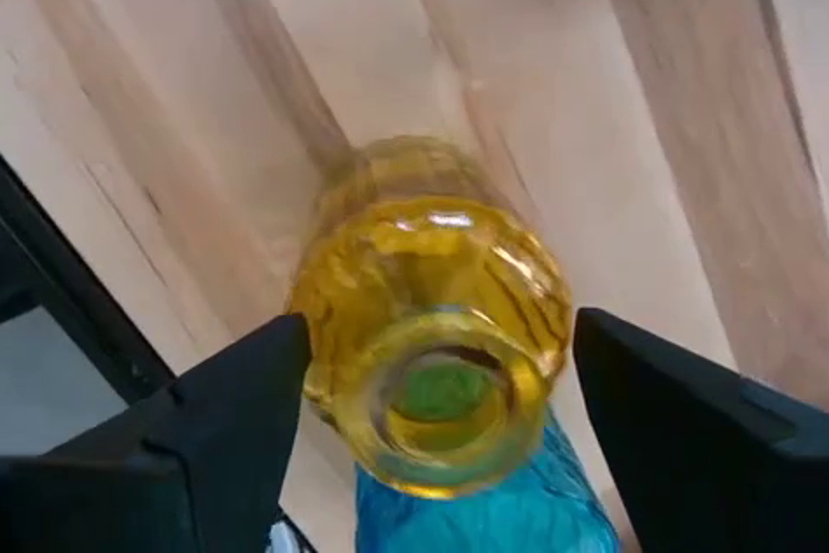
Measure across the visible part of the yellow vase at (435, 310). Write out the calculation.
True size ≈ 5.0 cm
Opposite edges: (316, 405), (532, 235)
Apparent size = √((532 - 316)² + (405 - 235)²) = 275 px
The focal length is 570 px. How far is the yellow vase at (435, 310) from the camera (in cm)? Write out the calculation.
Depth = focal length × true size / apparent size = 570 × 5.0 / 275 = 10.4 cm
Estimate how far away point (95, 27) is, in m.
0.157
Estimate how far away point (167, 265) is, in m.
0.183
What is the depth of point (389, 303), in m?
0.096
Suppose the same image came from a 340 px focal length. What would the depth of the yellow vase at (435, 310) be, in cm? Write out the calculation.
Depth = focal length × true size / apparent size = 340 × 5.0 / 275 = 6.2 cm
